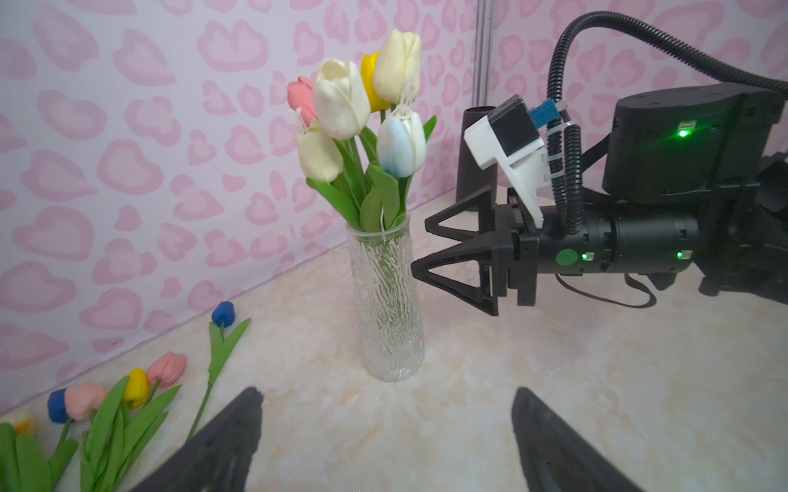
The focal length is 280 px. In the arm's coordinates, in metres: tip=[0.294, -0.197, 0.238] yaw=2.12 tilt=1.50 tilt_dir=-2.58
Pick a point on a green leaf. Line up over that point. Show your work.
Green leaf: pixel (337, 199)
Going straight down, the gripper lands: below the image
Offset right in the image ≈ -0.036 m
Offset up in the image ≈ 0.170 m
Image right, in the arm's axes = (cos(yaw), sin(yaw)) = (cos(2.12), sin(2.12)) = (-0.522, 0.853)
Image up, in the arm's axes = (-sin(yaw), cos(yaw)) = (-0.853, -0.522)
Move = offset right × image right + offset up × image up = -0.036 × (-0.522, 0.853) + 0.170 × (-0.853, -0.522) = (-0.126, -0.119) m
Goal = tip + move = (0.294, -0.197) + (-0.126, -0.119) = (0.168, -0.316) m
Length of the move = √((-0.126)² + (-0.119)²) = 0.173 m
Lined up before moving (within 0.02 m)? 0.173 ≥ 0.02, so no
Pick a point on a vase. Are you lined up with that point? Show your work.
Vase: pixel (381, 251)
Going straight down, the gripper lands: below the image
Offset right in the image ≈ -0.004 m
Offset up in the image ≈ 0.169 m
Image right, in the arm's axes = (cos(yaw), sin(yaw)) = (cos(2.12), sin(2.12)) = (-0.522, 0.853)
Image up, in the arm's axes = (-sin(yaw), cos(yaw)) = (-0.853, -0.522)
Move = offset right × image right + offset up × image up = -0.004 × (-0.522, 0.853) + 0.169 × (-0.853, -0.522) = (-0.142, -0.092) m
Goal = tip + move = (0.294, -0.197) + (-0.142, -0.092) = (0.152, -0.289) m
Length of the move = √((-0.142)² + (-0.092)²) = 0.169 m
Lined up (within 0.02 m)? 0.169 ≥ 0.02, so no
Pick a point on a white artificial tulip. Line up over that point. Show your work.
White artificial tulip: pixel (340, 99)
Going straight down, the gripper lands: below the image
Offset right in the image ≈ -0.014 m
Offset up in the image ≈ 0.126 m
Image right, in the arm's axes = (cos(yaw), sin(yaw)) = (cos(2.12), sin(2.12)) = (-0.522, 0.853)
Image up, in the arm's axes = (-sin(yaw), cos(yaw)) = (-0.853, -0.522)
Move = offset right × image right + offset up × image up = -0.014 × (-0.522, 0.853) + 0.126 × (-0.853, -0.522) = (-0.100, -0.078) m
Goal = tip + move = (0.294, -0.197) + (-0.100, -0.078) = (0.194, -0.275) m
Length of the move = √((-0.100)² + (-0.078)²) = 0.127 m
Lined up before moving (within 0.02 m)? 0.127 ≥ 0.02, so no
